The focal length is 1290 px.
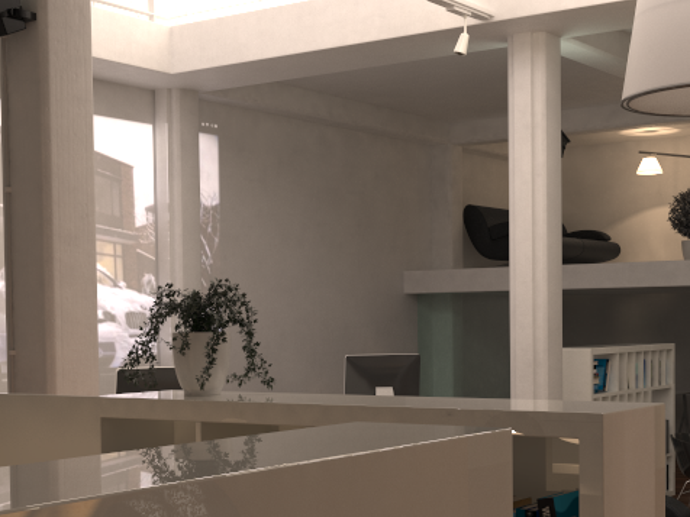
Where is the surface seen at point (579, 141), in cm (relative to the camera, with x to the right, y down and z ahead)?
(412, -205, 2290)

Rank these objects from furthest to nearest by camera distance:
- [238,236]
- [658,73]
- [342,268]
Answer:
[342,268] > [238,236] > [658,73]

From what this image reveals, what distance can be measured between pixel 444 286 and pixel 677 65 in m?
11.6

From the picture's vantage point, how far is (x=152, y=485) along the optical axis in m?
2.42

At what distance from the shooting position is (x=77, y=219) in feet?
24.8

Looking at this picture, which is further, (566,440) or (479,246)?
(479,246)

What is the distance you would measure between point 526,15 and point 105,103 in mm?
5318

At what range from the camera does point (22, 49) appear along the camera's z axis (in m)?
7.52

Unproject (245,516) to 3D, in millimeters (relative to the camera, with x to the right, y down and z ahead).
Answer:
(-206, 535, 2631)

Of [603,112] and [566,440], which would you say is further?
[603,112]

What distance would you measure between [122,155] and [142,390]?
4.42 metres

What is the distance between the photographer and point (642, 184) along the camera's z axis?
2291 centimetres

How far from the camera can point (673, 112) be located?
9.08 metres

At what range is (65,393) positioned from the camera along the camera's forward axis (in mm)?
7418

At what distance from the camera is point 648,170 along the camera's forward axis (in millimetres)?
21603

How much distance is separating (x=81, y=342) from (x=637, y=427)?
408 cm

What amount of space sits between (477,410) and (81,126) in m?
4.03

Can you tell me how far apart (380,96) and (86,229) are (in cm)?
1088

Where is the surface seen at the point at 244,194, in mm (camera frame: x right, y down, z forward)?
(-1312, -820, 16898)

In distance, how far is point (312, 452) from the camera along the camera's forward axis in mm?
2999

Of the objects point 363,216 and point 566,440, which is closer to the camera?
point 566,440

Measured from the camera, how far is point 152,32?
46.8ft

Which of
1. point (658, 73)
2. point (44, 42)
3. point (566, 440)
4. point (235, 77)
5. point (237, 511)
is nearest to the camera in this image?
point (237, 511)
